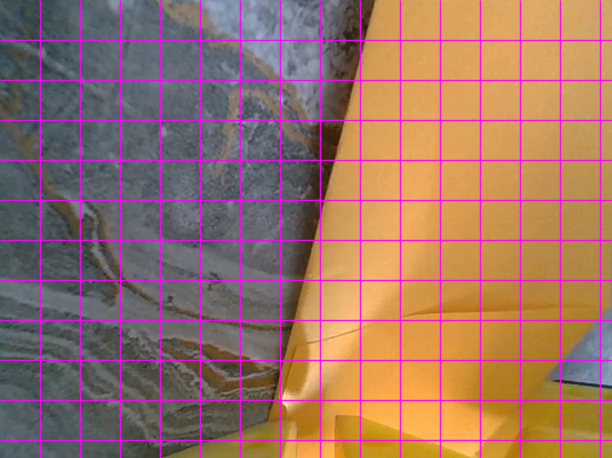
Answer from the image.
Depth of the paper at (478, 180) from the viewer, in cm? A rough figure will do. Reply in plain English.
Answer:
The distance between the lens and the paper at (478, 180) is 10 cm.
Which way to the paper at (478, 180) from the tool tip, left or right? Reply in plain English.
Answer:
Relative to the end effector, the paper at (478, 180) falls on the right.
